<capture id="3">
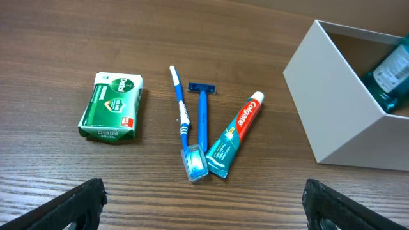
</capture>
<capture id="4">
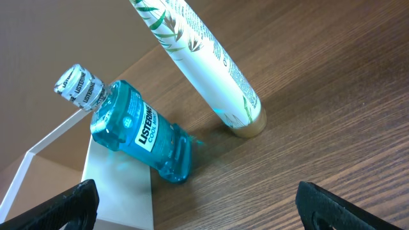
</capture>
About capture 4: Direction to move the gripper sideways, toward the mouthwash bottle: left.
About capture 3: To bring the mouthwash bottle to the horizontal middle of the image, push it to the left.
